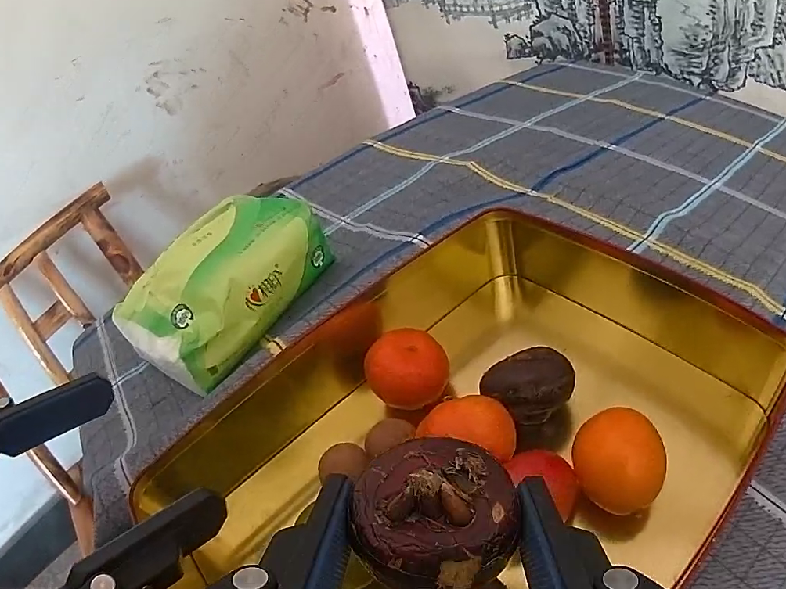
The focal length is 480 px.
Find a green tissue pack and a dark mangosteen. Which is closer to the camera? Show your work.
Green tissue pack: pixel (228, 289), depth ≈ 26.3 cm
Dark mangosteen: pixel (436, 521), depth ≈ 10.5 cm
Depths: 10.5 < 26.3
Closer: dark mangosteen
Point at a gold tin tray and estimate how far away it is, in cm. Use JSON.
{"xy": [626, 309], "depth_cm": 22.2}
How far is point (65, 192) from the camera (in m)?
0.670
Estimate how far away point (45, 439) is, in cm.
14.0
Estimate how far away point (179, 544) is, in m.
0.117
